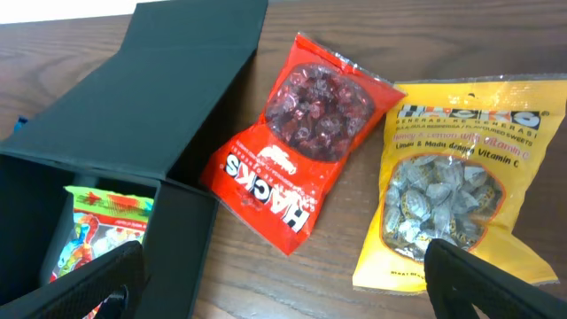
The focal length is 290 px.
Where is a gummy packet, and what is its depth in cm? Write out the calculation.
Pixel: (270, 174)
Edges: (243, 221), (350, 62)
Size in pixels = sqrt((350 - 243)^2 + (221 - 62)^2) = 192 px
Real size ≈ 16.3 cm
Distance from the camera = focal length * real size / size in pixels = 290 * 16.3 / 192 = 24.6 cm
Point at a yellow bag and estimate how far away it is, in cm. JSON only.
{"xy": [471, 127], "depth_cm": 19.8}
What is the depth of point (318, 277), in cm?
22.9
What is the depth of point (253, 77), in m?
0.303
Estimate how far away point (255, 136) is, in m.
0.240
